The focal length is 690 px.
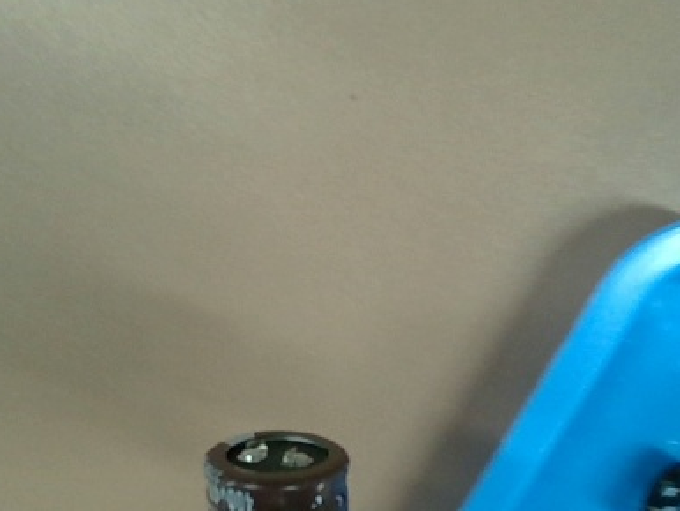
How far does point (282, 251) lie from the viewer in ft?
0.848

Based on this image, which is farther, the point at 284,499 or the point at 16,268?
the point at 16,268

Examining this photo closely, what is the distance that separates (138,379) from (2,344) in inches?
2.31

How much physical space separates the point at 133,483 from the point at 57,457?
0.034 m

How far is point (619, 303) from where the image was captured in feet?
0.717

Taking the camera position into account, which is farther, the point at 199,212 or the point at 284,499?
the point at 199,212

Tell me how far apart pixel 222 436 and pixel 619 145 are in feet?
0.603

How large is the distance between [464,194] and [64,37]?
0.518 ft

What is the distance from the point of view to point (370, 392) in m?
0.262

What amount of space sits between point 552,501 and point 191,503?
0.476 feet

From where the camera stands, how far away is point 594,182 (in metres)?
0.247

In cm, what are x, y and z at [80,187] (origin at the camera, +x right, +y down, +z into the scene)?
(-10.0, -2.6, 26.2)

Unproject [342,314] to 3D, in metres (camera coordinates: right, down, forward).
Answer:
(0.001, 0.023, 0.259)

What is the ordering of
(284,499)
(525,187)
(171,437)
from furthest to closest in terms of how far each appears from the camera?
(171,437), (525,187), (284,499)

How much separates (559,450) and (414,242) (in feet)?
0.316

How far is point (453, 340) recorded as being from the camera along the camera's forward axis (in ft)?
0.844

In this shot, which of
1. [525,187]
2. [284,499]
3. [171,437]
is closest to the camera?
[284,499]

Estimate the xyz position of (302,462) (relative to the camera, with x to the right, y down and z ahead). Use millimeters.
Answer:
(-8, 43, 138)

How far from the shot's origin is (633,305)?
218 millimetres

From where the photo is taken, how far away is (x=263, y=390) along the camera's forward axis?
0.265 metres

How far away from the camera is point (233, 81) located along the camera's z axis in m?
0.253

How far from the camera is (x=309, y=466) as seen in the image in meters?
0.136
